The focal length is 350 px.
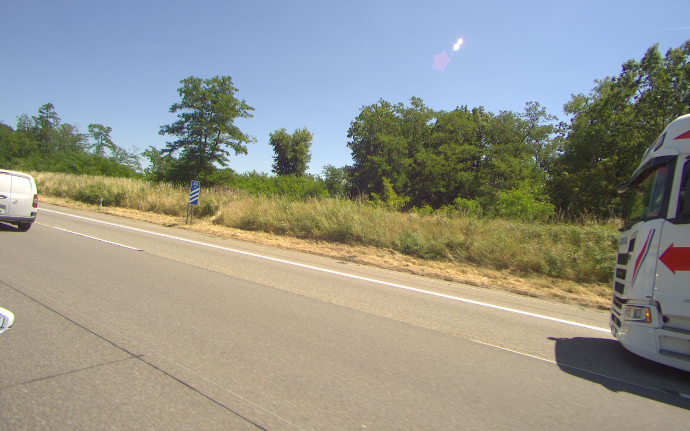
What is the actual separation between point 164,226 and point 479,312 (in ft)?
68.6

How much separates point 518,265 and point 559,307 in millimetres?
3464

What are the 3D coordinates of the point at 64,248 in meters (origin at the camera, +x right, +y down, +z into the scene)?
(-7.44, 0.59, 9.34)

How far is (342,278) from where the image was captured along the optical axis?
10.7 m

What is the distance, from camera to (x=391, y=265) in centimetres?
1492

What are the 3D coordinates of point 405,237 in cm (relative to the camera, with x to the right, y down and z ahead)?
(285, 59, 1698)

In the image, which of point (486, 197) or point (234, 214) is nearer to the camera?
point (234, 214)

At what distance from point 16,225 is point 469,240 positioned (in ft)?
51.3

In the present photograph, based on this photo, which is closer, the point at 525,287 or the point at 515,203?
the point at 525,287

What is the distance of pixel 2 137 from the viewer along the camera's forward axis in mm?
79728

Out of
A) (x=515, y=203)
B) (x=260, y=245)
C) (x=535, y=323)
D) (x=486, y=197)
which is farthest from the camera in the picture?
(x=486, y=197)

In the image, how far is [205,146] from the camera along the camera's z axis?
139ft

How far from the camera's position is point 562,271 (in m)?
13.3

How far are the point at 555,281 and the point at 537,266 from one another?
81 centimetres

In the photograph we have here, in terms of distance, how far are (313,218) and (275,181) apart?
26.0m

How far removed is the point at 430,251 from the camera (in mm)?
15722

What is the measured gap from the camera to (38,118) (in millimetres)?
68637

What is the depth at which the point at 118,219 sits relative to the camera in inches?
964

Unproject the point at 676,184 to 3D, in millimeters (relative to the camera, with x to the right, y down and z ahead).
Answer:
(5869, -702, 6312)

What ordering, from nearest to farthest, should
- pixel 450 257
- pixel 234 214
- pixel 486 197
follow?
pixel 450 257 < pixel 234 214 < pixel 486 197

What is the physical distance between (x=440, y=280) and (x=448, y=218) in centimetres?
549

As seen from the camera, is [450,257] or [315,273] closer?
[315,273]

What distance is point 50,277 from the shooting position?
6.13 metres
